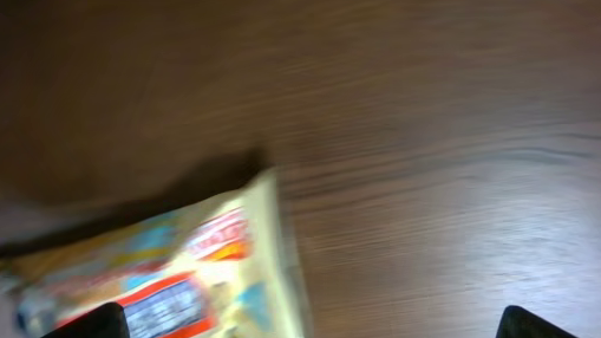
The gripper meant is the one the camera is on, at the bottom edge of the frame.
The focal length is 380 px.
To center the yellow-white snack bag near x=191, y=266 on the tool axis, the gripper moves 6.7 centimetres to the left and 6.0 centimetres down.
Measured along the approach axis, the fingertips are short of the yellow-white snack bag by 10.3 centimetres.
